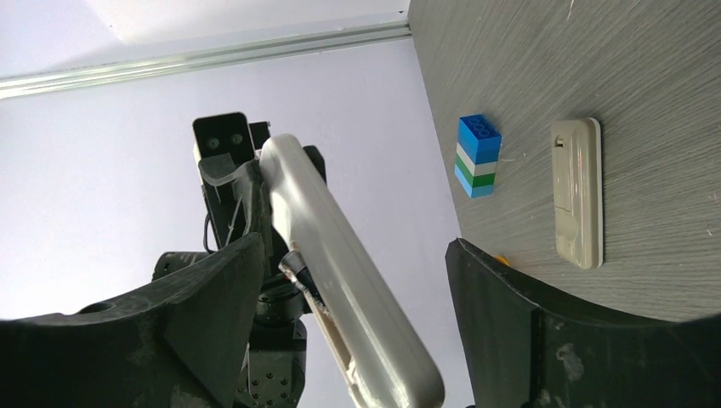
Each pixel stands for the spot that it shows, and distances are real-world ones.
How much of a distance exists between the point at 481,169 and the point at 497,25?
17.4cm

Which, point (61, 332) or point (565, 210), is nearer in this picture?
point (61, 332)

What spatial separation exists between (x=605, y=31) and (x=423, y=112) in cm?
55.2

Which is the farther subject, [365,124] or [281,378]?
[365,124]

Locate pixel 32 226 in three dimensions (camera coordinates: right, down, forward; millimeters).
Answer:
(-671, 43, 739)

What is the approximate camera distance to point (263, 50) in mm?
816

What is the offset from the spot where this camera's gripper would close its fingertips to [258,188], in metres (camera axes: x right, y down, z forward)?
(-0.042, -0.024, 0.010)

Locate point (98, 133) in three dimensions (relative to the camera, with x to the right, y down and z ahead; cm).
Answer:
(-56.6, -15.5, 77.9)

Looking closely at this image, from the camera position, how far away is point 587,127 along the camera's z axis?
290 millimetres

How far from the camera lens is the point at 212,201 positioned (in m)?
0.237

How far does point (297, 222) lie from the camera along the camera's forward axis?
14.8 cm

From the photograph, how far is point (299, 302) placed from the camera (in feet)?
1.007

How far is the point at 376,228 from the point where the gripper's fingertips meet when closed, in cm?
62.0

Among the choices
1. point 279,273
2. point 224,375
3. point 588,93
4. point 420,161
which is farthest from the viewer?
point 420,161

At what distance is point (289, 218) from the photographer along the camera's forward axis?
0.153 meters

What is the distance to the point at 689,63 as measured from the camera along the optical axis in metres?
0.216

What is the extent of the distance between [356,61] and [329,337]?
31.06 inches

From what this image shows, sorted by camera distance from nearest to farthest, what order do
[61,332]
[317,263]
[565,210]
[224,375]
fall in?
[61,332]
[224,375]
[317,263]
[565,210]

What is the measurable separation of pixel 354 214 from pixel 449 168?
0.215 metres

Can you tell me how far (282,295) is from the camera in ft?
0.932

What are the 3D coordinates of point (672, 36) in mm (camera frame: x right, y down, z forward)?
(190, -103, 223)

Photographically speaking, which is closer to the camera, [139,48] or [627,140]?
[627,140]

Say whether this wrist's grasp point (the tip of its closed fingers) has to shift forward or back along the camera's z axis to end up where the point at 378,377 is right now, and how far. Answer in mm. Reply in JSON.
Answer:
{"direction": "back", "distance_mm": 37}

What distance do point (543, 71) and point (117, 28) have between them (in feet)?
2.629

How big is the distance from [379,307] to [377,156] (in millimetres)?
691

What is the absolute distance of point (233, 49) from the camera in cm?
81.3

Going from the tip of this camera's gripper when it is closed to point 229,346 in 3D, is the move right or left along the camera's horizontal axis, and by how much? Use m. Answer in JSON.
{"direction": "left", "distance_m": 0.037}
